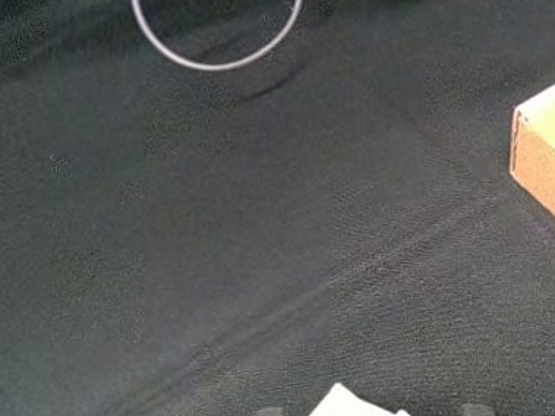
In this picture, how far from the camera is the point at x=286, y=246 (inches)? roughly 10.0 in
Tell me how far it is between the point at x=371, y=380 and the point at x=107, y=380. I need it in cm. roughly 10.7 cm
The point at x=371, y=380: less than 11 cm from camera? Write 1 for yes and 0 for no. 0
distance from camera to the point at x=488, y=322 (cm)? roughly 21.2 cm
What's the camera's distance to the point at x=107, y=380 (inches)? roughly 9.3 in
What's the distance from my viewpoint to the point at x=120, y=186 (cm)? roughly 30.0 cm
